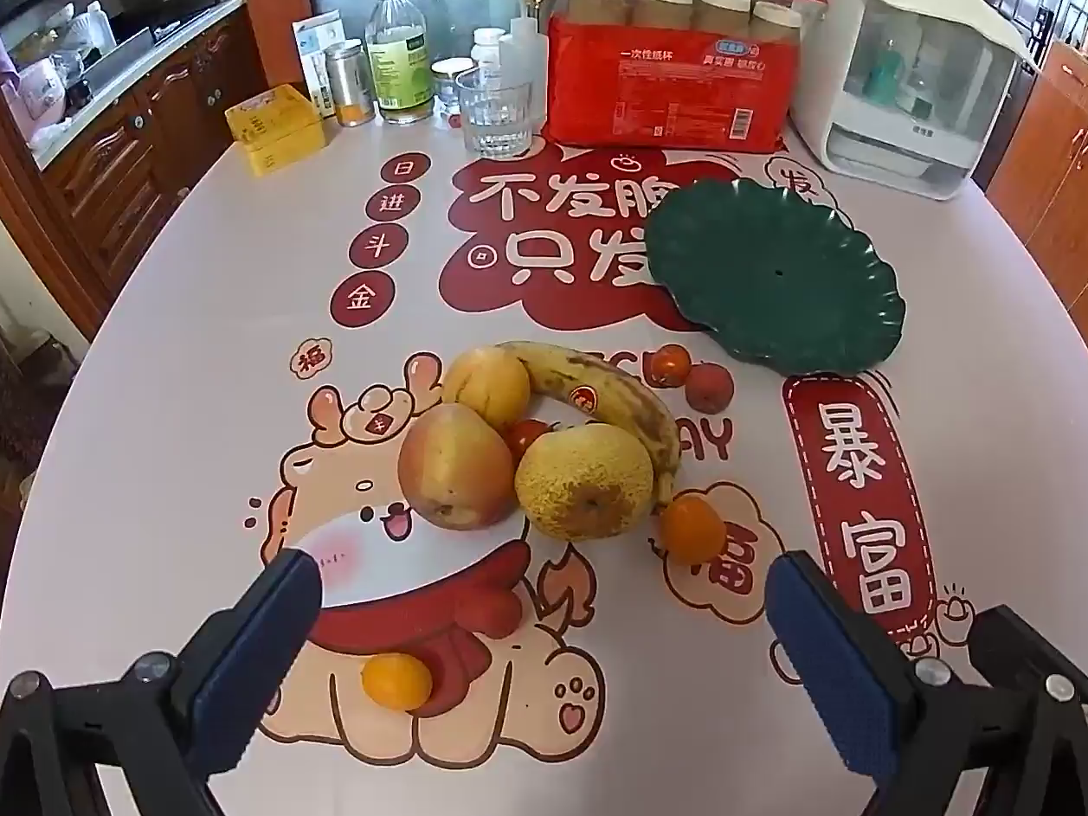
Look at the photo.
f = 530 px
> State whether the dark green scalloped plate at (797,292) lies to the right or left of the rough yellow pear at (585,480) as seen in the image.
right
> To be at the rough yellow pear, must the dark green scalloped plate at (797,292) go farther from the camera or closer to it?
closer
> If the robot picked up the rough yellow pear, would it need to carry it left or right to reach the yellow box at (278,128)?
left
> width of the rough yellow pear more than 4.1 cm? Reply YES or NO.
YES
